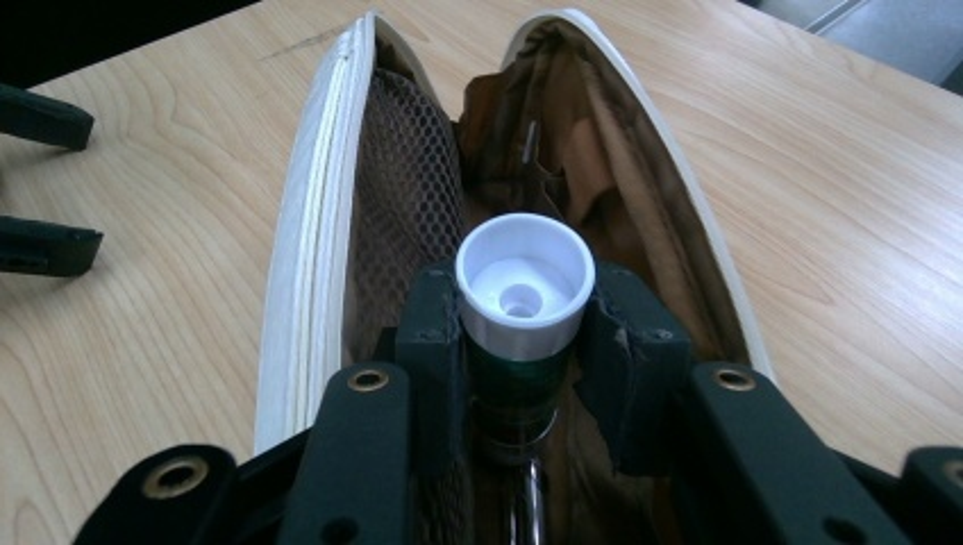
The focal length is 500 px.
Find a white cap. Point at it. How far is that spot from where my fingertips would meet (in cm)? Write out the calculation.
Where the fingertips would meet: pixel (519, 301), depth ≈ 11.2 cm
White cap: pixel (525, 278), depth ≈ 9.5 cm
Ahead = object depth - fingertip depth = 9.5 - 11.2 = -1.7 cm
Right of the fingertips ≈ 0.0 cm
Down from the fingertips ≈ -0.5 cm
Total distance = √(ahead² + right² + down²) = √((-1.7)² + 0.0² + (-0.5)²) = 1.8 cm
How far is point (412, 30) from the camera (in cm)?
33.5
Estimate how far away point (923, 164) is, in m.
0.252
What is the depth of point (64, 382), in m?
0.197
